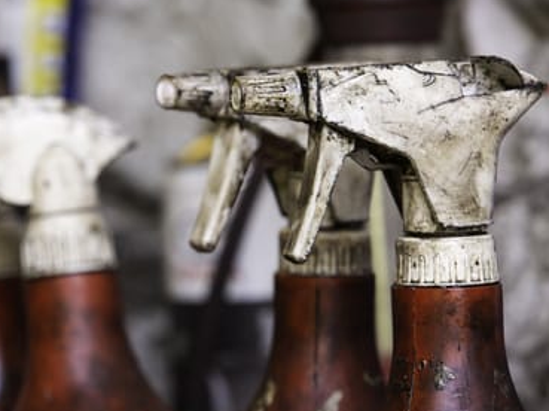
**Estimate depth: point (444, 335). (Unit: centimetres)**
67.5 centimetres

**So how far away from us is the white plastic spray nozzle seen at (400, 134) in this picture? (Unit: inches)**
26.2 inches

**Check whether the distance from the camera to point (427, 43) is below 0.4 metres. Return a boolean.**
false

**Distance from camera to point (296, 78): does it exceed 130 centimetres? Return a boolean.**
false

